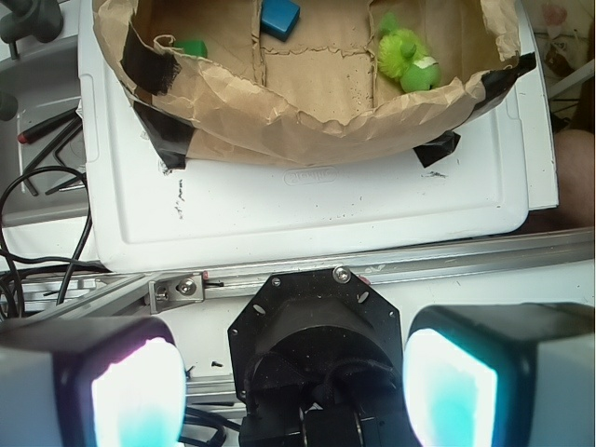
distance camera the point at (x=413, y=72)
(Unit: cm) Answer in JSON.
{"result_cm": 25.6}
How far off is the point at (x=110, y=261) from whoever took this picture in cm? Answer in JSON.
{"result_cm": 30.3}
Tell me the distance from the viewpoint to the point at (x=204, y=197). (Unit: cm) Answer in JSON.
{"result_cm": 30.0}
